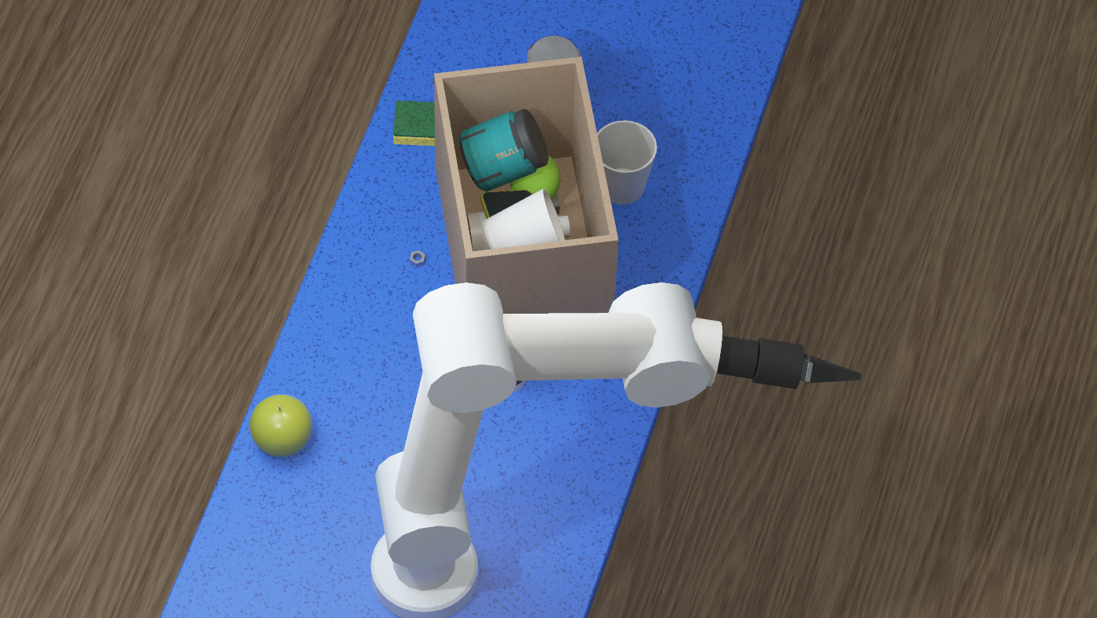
Find the distance between the cup at [524, 223] and the camera. Report lengths in meters. Roughly is fine. Reply in plain English.
=> The camera is 4.8 m from the cup at [524, 223].
depth of the nut at [417, 262]
Report lengths in meters. Roughly is fine. Reply in plain English.
=> The nut at [417, 262] sits about 4.9 m away.
Measure the cup at [524, 223] to the surface at [446, 601], straight line. Report lengths in meters. Roughly is fine. Reply in plain English.
=> It comes to 0.5 m.
